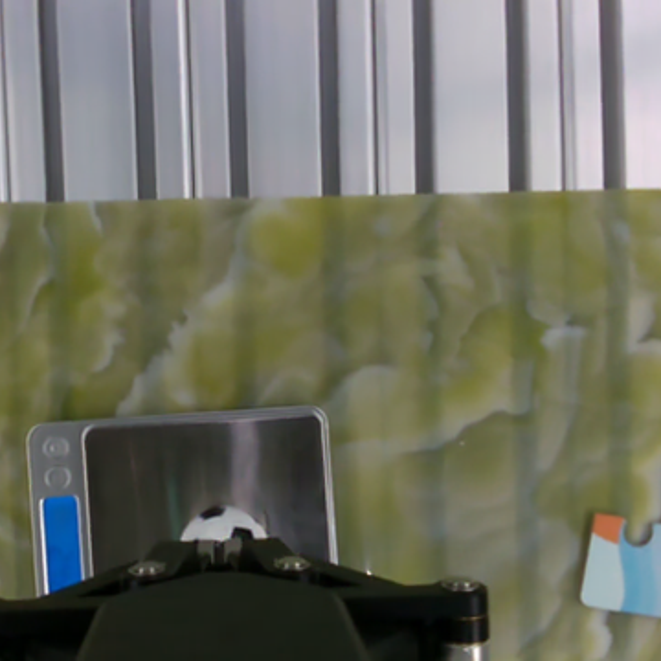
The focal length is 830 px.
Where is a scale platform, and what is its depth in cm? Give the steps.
Location: (158, 478)
Edges: (32, 509), (331, 486)
Apparent size = √((331 − 32)² + (509 − 486)²) = 300 px
Real size ≈ 12.9 cm
Distance = focal length × real size / apparent size = 830 × 12.9 / 300 = 35.7 cm
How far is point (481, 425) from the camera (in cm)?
36.7
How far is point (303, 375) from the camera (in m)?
0.37
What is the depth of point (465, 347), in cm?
36.6
